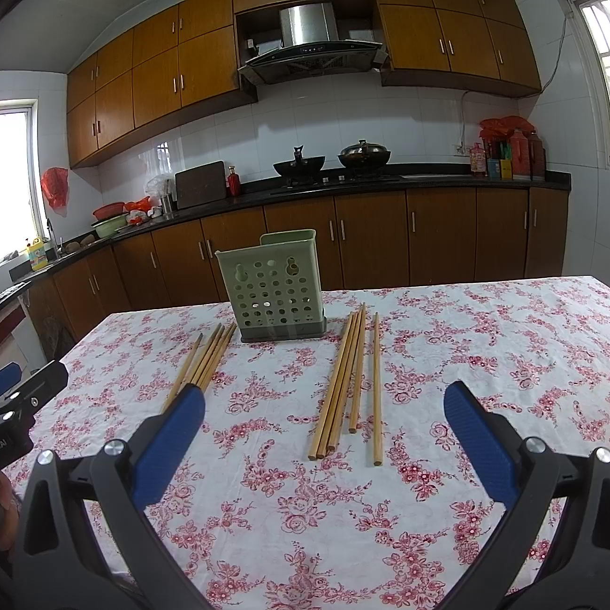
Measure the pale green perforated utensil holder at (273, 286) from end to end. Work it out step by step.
Actual span: about 15.7 cm
Opposite edges: (264, 234), (277, 340)
Span in the image = sqrt((277 - 264)^2 + (340 - 234)^2) = 107 px
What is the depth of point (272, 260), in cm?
36.3
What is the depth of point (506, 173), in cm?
155.3
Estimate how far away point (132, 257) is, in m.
1.59
